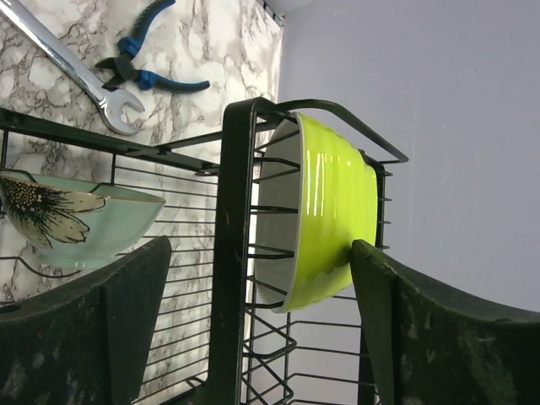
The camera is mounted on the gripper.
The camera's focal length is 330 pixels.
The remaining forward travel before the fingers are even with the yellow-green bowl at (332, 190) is 1.6 cm.
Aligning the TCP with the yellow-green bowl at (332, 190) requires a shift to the right.
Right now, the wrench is 28.7 cm from the gripper tips.
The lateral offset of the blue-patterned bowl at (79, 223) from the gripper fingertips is 12.4 cm to the left.
